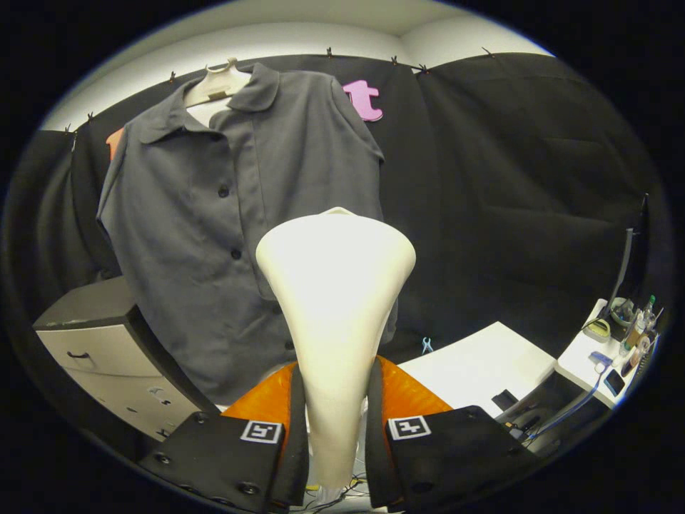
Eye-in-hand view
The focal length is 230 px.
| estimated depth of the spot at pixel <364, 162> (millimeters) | 291 |
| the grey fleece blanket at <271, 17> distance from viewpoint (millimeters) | Grey fleece blanket not found |
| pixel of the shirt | <207, 235> |
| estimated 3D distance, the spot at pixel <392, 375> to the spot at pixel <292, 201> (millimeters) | 277 |
